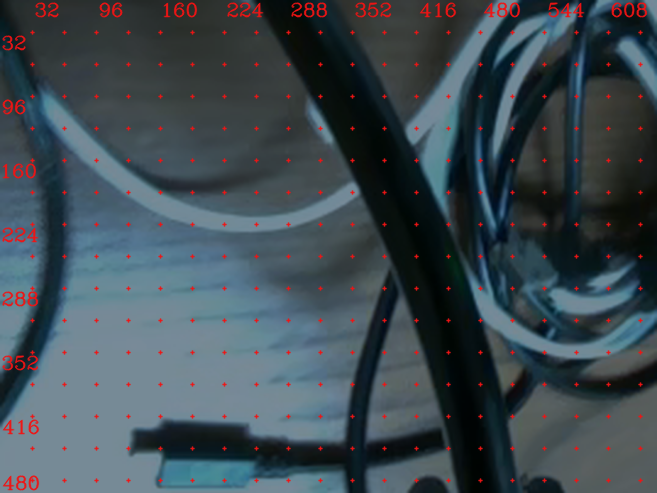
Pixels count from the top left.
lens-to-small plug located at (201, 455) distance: 8 inches
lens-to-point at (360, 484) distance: 8 inches
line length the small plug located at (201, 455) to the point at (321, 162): 3 inches
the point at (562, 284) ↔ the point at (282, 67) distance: 4 inches
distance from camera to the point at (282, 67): 7 inches
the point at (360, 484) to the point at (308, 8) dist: 6 inches
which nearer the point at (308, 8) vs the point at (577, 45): the point at (308, 8)
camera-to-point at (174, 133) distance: 7 inches
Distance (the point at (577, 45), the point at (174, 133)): 4 inches
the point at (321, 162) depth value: 7 inches
